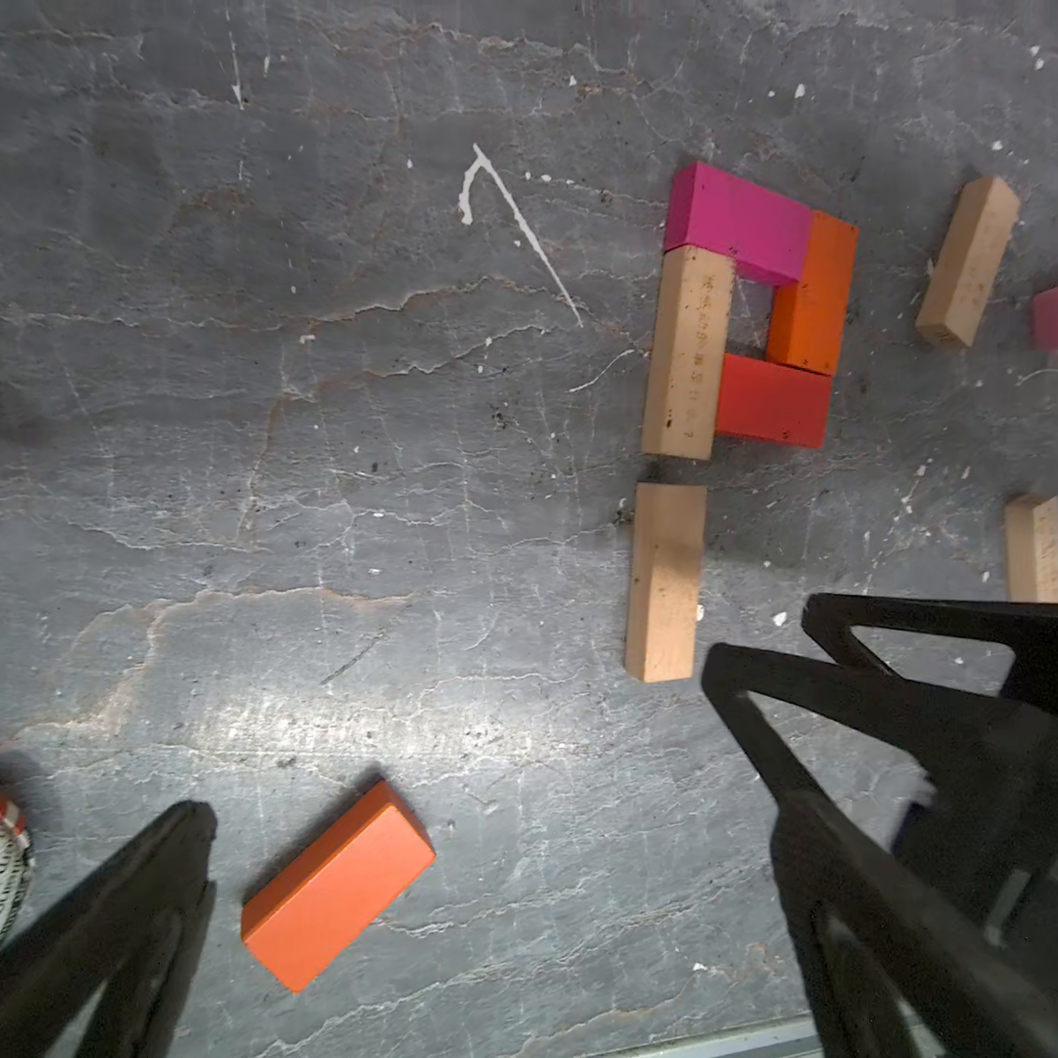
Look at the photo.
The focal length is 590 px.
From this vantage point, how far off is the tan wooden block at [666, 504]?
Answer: 23.4 cm
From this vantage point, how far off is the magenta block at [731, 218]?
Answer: 23.0 cm
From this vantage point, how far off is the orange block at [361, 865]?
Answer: 20.0 cm
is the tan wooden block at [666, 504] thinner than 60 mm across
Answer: Yes
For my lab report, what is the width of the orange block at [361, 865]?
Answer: 3.3 cm
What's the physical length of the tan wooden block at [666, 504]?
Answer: 7.5 cm
